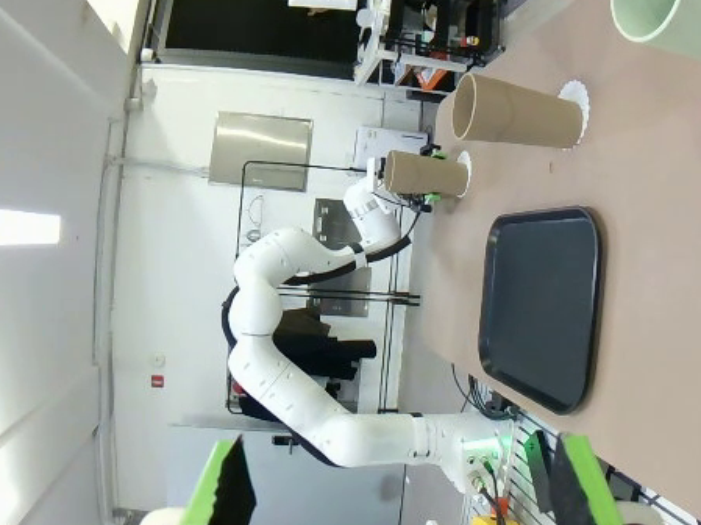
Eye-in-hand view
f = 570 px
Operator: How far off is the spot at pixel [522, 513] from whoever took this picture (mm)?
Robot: Approximately 1016 mm.
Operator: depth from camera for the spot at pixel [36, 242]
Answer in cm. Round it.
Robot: Approximately 309 cm.
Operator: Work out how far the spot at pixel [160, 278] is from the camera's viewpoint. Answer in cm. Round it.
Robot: Approximately 462 cm.
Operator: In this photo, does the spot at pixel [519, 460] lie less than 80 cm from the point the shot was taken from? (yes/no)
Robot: No.
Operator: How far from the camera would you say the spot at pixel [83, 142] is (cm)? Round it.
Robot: Approximately 372 cm.
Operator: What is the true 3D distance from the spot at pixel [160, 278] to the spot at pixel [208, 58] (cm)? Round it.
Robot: Approximately 198 cm.
